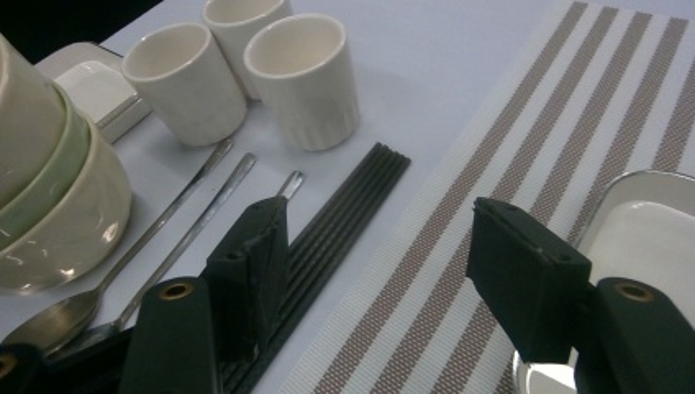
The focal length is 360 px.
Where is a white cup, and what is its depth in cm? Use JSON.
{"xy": [177, 73], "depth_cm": 21.9}
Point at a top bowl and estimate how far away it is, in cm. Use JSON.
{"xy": [31, 109], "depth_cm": 16.4}
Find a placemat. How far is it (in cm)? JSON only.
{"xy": [585, 119], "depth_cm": 23.1}
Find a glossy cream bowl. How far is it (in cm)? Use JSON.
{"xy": [72, 238], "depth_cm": 19.3}
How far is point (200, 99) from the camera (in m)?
0.240
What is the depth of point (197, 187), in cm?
25.5
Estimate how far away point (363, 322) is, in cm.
18.4
